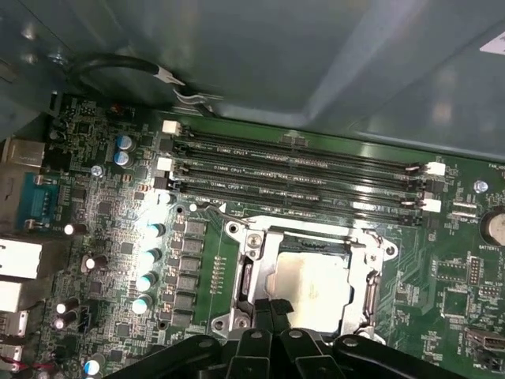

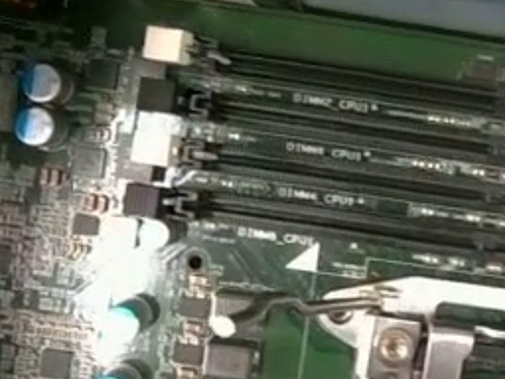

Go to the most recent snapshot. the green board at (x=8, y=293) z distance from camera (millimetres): 177
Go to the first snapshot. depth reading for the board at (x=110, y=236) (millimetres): 178
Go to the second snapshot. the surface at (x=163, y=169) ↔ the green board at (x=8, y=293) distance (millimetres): 46
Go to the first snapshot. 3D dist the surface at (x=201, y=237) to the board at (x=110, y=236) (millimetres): 51
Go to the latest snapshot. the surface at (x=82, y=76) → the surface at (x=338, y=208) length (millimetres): 61
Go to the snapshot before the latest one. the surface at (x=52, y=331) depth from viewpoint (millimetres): 174
